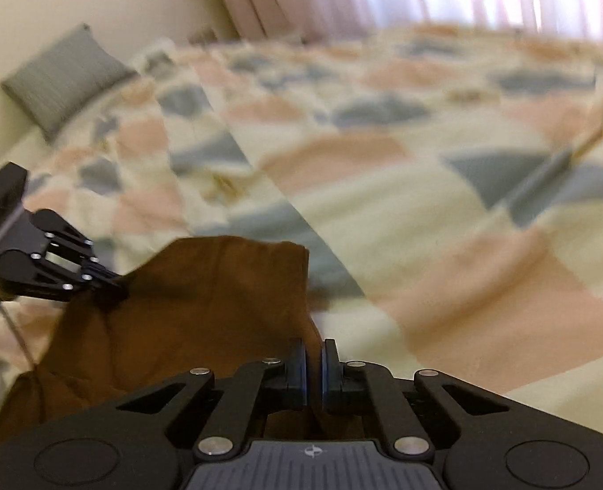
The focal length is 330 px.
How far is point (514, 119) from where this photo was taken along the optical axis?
0.948 feet

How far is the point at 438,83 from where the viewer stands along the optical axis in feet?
1.42

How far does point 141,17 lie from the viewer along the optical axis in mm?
1166

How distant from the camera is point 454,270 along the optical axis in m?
0.20

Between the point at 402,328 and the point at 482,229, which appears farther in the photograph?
the point at 482,229

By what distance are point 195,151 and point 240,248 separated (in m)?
0.34

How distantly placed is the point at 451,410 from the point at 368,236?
7.43 inches

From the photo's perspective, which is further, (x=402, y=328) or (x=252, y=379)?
(x=402, y=328)

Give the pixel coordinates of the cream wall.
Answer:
(29, 13)

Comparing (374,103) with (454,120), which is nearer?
(454,120)

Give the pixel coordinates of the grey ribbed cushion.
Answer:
(60, 79)

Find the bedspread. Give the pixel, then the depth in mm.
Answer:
(450, 248), 219 mm

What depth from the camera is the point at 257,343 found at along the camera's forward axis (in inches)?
7.60

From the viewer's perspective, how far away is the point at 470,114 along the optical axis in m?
0.32

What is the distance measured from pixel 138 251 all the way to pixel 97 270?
7.8 centimetres

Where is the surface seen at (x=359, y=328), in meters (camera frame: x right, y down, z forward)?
(0.036, 0.051, 0.198)

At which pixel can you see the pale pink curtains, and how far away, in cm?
(361, 0), 117.2 cm

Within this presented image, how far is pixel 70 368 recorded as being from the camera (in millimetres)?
226

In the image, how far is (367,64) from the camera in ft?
1.85

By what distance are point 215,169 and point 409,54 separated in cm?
43.1

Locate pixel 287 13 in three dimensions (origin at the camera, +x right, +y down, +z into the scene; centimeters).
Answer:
(-8.5, -120.7, 140.7)
